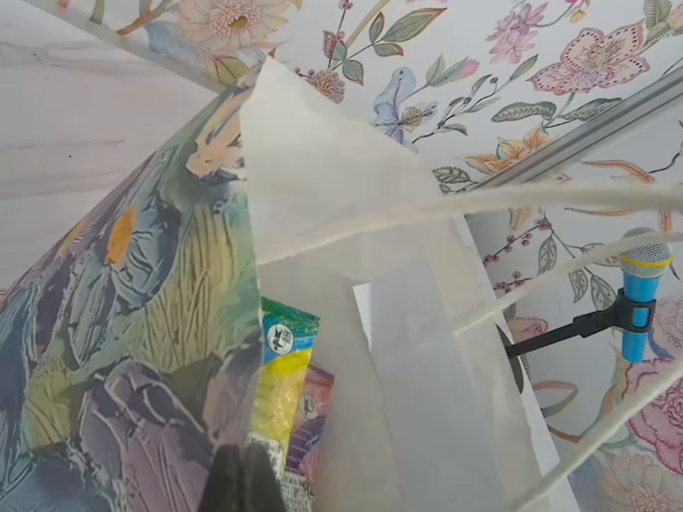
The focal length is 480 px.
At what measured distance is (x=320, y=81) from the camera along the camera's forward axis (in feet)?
2.269

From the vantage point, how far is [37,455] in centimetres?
12.9

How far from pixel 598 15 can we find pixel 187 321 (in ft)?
2.629

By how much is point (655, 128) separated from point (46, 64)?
0.928m

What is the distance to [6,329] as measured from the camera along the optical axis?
162 mm

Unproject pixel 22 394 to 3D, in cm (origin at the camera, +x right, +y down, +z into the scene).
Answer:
(-10.2, 4.2, 14.0)

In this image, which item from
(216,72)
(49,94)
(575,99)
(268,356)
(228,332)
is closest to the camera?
(228,332)

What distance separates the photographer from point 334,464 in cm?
23.8

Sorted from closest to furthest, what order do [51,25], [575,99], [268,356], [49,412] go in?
[49,412] < [268,356] < [51,25] < [575,99]

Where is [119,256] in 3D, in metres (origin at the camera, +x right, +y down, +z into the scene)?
(-0.064, 0.000, 0.127)

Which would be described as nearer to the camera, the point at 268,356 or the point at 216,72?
the point at 268,356

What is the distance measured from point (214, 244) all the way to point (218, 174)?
1.9cm

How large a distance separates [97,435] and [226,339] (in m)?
0.047

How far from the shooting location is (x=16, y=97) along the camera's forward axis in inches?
14.24

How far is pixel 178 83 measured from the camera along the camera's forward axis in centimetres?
53.1

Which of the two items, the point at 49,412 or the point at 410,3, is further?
the point at 410,3

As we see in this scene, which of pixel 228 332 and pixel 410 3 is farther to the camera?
pixel 410 3

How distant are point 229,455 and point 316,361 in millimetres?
167

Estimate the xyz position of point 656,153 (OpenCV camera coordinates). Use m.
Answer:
(0.496, -0.164, 0.888)

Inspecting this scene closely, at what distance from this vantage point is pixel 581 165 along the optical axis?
3.127ft

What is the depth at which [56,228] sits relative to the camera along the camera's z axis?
1.144 ft

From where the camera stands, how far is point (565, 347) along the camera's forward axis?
932 mm

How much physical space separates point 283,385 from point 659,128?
0.908 m
